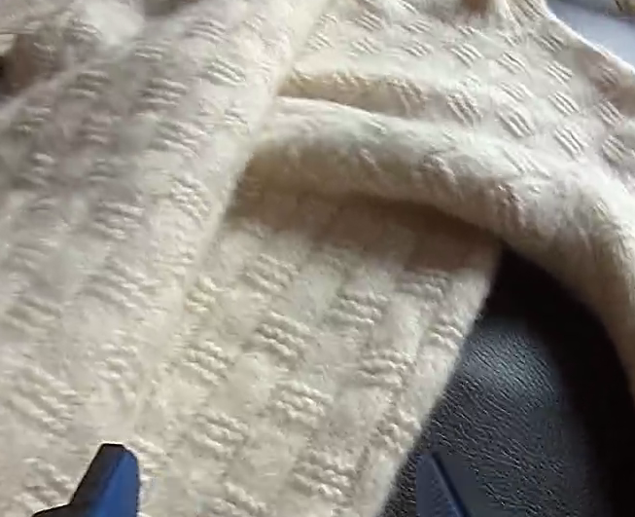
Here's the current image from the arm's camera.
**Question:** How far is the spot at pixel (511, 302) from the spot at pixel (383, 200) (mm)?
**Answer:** ~60 millimeters.

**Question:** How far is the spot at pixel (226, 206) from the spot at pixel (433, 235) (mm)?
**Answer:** ~76 millimeters.

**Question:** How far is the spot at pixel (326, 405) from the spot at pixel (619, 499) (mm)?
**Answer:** ~97 millimeters.

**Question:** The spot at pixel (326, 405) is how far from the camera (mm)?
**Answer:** ~169 millimeters.

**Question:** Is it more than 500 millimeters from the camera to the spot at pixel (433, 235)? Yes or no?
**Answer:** No.

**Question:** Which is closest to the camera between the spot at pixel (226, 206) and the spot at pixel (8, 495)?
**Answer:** The spot at pixel (8, 495).

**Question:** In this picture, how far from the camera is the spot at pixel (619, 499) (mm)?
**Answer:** ~156 millimeters.

